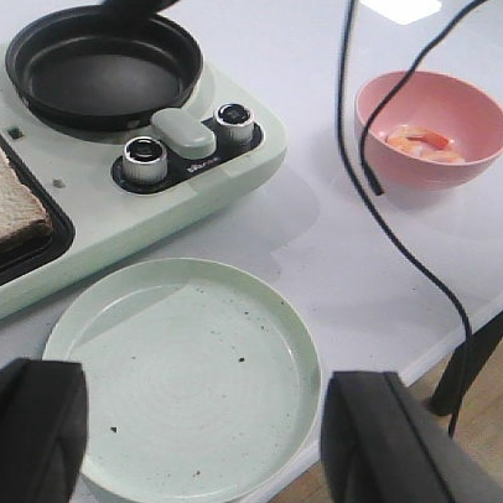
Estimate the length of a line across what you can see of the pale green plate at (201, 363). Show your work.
Real size ≈ 18.1 cm
Opposite edges: (148, 261), (229, 500)
Size in pixels = √((229 - 148)² + (500 - 261)²) = 252 px
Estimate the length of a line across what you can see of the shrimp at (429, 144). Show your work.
Real size ≈ 6.5 cm
Opposite edges: (389, 135), (459, 152)
Size in pixels = √((459 - 389)² + (152 - 135)²) = 72 px
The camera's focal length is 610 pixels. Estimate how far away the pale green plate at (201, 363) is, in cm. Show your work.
Depth = focal length × real size / size in pixels = 610 × 18.1 / 252 = 43.8 cm
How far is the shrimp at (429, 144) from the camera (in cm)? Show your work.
Depth = focal length × real size / size in pixels = 610 × 6.5 / 72 = 55.1 cm
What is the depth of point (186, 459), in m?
0.383
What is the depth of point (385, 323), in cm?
46.3
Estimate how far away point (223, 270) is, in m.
0.461
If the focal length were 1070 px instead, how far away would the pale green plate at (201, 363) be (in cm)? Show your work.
Depth = focal length × real size / size in pixels = 1070 × 18.1 / 252 = 76.9 cm
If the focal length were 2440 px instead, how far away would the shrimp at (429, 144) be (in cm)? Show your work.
Depth = focal length × real size / size in pixels = 2440 × 6.5 / 72 = 220.3 cm
